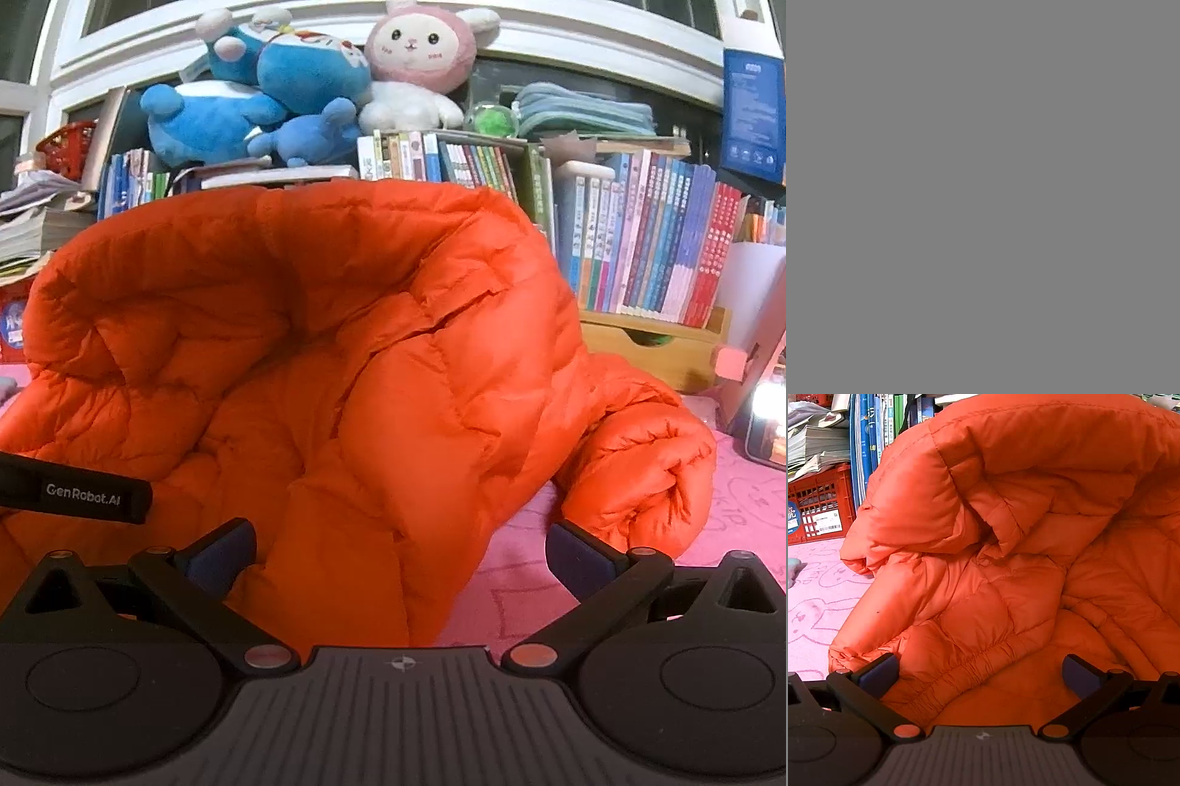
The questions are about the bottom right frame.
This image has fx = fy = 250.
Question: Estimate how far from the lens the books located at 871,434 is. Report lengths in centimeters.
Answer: 34.5

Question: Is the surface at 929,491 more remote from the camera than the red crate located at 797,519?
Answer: No

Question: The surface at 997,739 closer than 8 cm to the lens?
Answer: Yes

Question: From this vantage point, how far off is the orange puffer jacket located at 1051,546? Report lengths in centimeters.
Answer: 20.2

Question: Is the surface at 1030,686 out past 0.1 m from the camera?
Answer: Yes

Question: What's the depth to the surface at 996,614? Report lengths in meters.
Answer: 0.187

